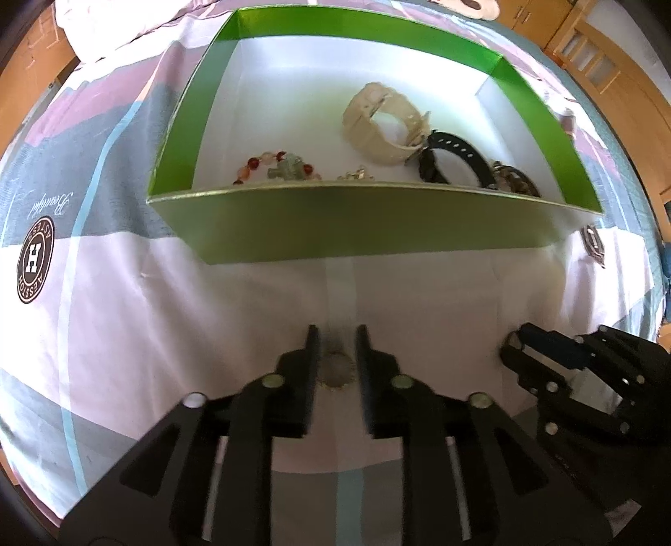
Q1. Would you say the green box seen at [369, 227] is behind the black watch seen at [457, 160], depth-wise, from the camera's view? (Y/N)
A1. N.

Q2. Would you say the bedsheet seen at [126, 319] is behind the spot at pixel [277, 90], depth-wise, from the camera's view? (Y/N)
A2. N.

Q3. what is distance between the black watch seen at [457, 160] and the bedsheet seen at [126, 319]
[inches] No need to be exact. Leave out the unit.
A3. 11

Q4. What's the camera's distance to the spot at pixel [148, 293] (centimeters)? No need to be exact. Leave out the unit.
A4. 12

